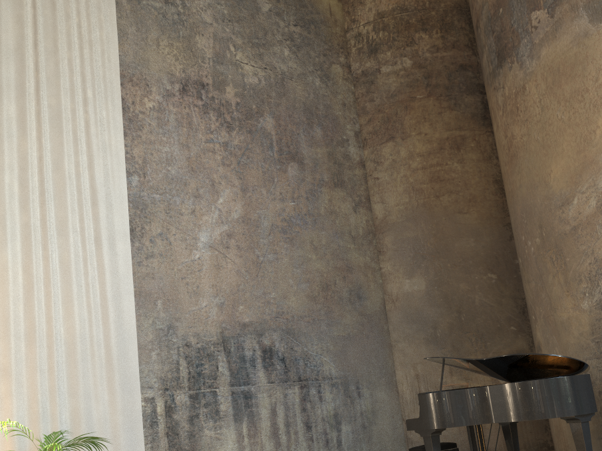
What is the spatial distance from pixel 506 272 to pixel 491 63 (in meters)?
2.91

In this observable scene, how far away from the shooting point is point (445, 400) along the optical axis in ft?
17.4

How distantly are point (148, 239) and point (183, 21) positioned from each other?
10.5 ft

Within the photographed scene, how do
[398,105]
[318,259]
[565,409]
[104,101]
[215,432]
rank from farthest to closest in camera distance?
[398,105] → [318,259] → [104,101] → [215,432] → [565,409]

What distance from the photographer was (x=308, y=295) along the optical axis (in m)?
7.99

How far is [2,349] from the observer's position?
5.45 m

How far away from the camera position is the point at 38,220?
6086mm

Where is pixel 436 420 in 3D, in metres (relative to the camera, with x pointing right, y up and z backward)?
(1.28, -1.82, -5.29)

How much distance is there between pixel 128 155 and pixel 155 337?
221cm

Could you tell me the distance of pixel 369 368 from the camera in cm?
819

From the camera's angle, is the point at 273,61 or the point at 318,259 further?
the point at 273,61

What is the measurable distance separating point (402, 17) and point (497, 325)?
17.0 feet

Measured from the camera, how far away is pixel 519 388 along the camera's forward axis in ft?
16.3

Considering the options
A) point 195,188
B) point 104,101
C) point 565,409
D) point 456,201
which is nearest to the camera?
point 565,409

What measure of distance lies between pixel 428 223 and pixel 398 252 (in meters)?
0.63

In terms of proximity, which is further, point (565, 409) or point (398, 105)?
point (398, 105)

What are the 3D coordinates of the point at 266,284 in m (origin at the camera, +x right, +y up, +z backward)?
(-0.45, -0.78, -7.65)

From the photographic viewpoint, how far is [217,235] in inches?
294

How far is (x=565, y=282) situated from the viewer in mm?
6490

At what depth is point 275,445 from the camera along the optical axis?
6.93m

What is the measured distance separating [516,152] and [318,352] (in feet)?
11.8

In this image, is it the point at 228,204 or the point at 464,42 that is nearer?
the point at 228,204

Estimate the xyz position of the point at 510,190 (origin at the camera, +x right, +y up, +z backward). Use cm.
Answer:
(276, 45, -784)
